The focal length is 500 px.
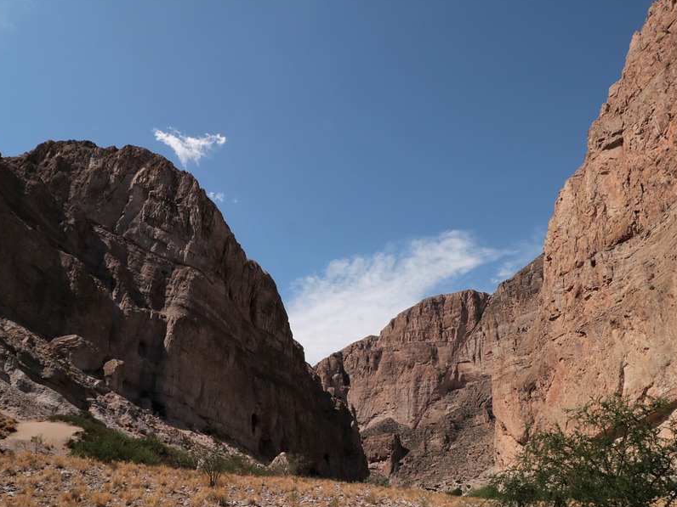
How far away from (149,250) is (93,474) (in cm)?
4043

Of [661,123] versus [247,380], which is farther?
[247,380]

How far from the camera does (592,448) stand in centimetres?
774

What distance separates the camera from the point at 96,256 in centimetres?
4771

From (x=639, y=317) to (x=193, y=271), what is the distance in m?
40.5

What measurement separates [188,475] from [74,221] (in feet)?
122

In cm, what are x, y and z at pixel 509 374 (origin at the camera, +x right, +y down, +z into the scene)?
(1677, 1189, 4751)

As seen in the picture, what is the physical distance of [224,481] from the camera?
1625cm

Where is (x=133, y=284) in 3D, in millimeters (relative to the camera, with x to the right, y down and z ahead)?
(-19069, 3074, 48522)

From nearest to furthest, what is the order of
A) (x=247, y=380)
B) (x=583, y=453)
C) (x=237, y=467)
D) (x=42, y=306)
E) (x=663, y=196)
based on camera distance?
(x=583, y=453) < (x=237, y=467) < (x=663, y=196) < (x=42, y=306) < (x=247, y=380)

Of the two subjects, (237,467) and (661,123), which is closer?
(237,467)

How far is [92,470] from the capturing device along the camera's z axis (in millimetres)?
15524

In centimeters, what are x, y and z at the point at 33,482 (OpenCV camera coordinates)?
(-724, 552, 1218)

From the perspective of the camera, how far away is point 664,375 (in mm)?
25714

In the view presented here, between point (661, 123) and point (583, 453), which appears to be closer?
point (583, 453)

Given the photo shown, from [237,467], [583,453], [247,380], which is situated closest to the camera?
[583,453]

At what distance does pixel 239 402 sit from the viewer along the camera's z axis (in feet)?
168

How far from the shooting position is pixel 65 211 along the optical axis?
4822 centimetres

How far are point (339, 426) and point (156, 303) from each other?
37477mm

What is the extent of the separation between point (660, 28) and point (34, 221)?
51.0 meters

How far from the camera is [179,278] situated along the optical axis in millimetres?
51376

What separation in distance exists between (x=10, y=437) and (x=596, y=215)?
129 feet

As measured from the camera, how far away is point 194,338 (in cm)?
4781
